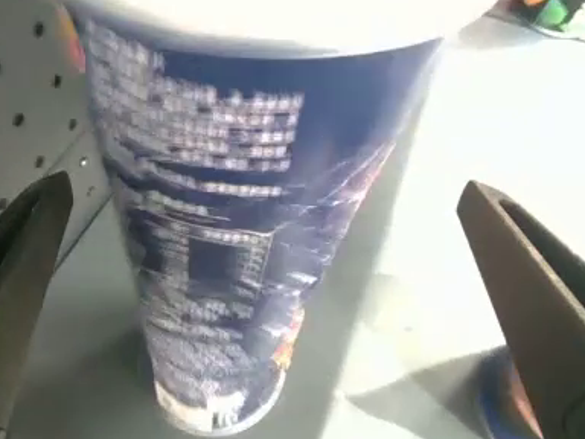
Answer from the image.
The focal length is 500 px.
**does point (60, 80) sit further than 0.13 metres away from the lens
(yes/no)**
yes

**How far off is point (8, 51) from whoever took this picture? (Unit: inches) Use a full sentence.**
The distance between the lens and point (8, 51) is 6.4 inches.

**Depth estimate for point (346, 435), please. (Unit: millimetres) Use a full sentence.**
The depth of point (346, 435) is 220 millimetres.

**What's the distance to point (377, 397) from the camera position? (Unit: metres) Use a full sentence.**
Along the camera's viewing axis, point (377, 397) is 0.233 metres out.

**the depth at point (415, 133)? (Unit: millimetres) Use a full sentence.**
Measured from the camera, point (415, 133) is 349 millimetres away.

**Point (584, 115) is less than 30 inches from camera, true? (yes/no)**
yes

